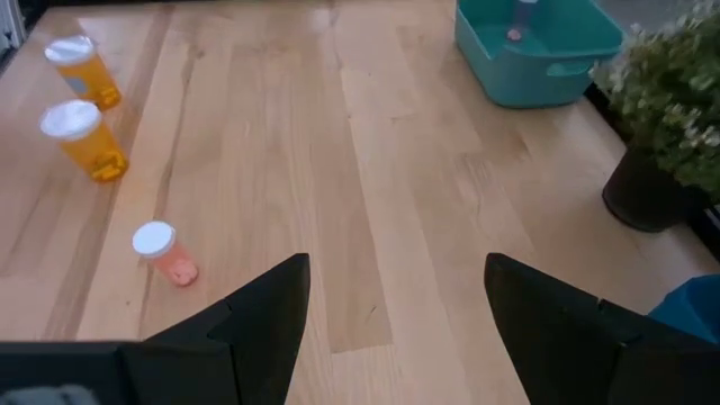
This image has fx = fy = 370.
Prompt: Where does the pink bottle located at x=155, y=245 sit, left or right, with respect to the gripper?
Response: left

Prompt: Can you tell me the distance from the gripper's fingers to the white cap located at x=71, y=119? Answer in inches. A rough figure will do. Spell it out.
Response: fourteen inches

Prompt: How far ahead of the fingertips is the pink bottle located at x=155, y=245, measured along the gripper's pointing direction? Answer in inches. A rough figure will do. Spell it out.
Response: five inches

